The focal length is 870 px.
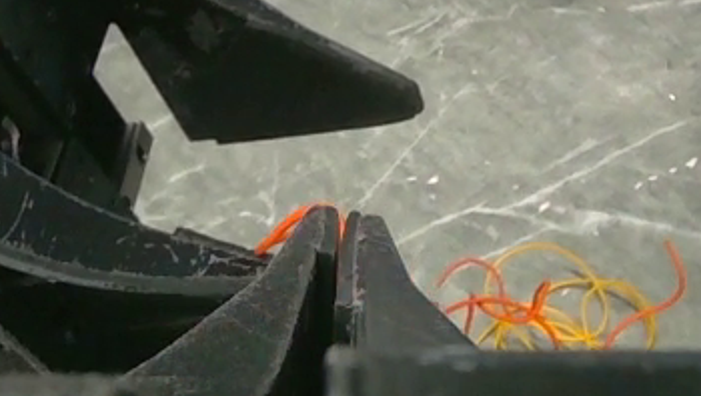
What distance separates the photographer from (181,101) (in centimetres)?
26.2

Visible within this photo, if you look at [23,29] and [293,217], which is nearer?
[23,29]

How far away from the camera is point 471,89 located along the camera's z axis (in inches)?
20.51

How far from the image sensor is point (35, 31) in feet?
0.684

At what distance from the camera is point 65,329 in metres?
0.192

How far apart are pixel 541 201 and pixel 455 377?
1.517ft

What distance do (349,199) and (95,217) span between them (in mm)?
350

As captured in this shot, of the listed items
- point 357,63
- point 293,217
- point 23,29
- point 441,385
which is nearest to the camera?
point 441,385

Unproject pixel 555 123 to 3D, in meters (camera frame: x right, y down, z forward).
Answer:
(0.118, -0.044, 0.496)

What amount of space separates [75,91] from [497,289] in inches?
12.13

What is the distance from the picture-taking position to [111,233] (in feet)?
0.601

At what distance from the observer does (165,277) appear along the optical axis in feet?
0.607

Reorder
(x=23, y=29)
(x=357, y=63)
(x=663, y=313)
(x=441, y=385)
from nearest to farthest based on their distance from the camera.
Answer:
(x=441, y=385)
(x=23, y=29)
(x=357, y=63)
(x=663, y=313)

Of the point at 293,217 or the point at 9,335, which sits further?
the point at 293,217

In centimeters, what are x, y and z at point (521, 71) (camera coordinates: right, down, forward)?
(10.3, -7.6, 51.3)

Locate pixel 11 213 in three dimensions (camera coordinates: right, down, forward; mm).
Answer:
(-64, 3, 168)

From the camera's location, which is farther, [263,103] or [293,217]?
[293,217]

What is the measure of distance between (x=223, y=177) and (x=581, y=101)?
0.230 metres

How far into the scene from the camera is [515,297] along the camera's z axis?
47.6 centimetres

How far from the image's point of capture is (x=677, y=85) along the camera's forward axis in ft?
1.564

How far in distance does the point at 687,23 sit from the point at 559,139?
0.327 feet

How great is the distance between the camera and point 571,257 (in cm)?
47.1

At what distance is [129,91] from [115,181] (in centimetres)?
36.9
